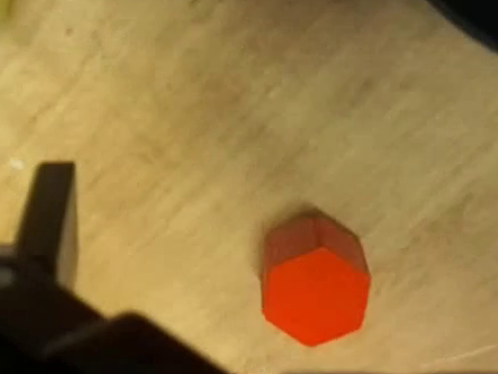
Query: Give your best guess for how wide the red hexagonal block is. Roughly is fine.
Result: 37 millimeters
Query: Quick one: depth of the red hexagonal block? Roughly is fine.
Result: 284 millimeters
